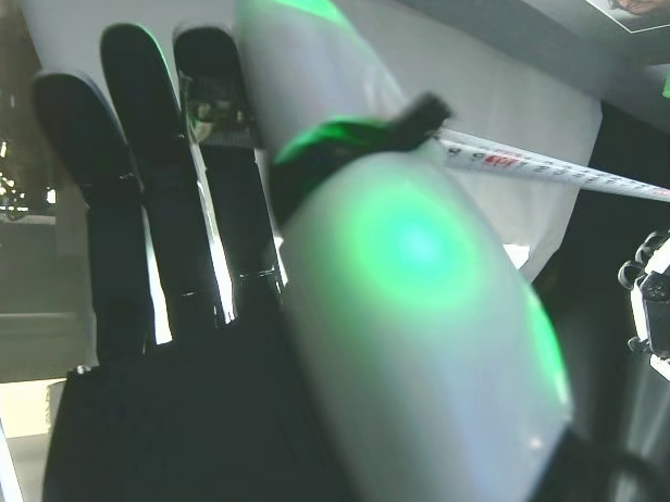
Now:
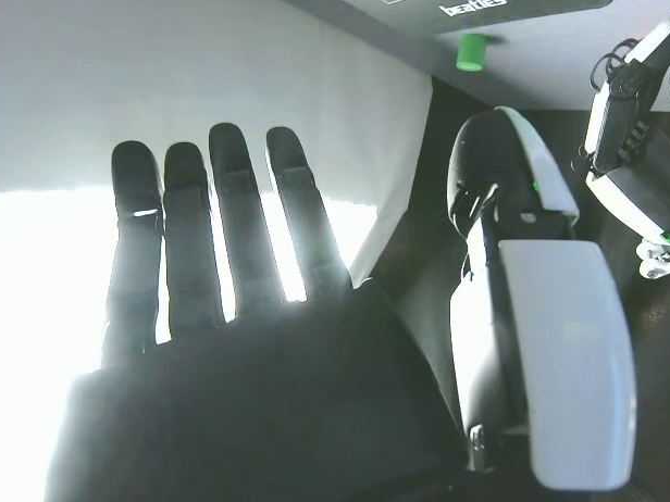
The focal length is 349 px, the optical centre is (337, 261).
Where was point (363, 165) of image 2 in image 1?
[521, 205]
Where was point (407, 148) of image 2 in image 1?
[567, 183]
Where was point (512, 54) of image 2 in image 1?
out of view
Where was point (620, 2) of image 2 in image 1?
out of view
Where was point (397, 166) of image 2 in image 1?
[554, 204]
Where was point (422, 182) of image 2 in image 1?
[577, 218]
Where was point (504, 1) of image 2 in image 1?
out of view
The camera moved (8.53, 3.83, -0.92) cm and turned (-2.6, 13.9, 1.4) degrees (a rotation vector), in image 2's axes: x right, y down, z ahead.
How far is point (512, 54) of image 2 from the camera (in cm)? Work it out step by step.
Same point in image 1: out of view, so can't triangulate
Depth by eye: about 39.1 cm
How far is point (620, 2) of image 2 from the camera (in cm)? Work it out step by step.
Same point in image 1: out of view, so can't triangulate
Depth by eye: about 25.8 cm
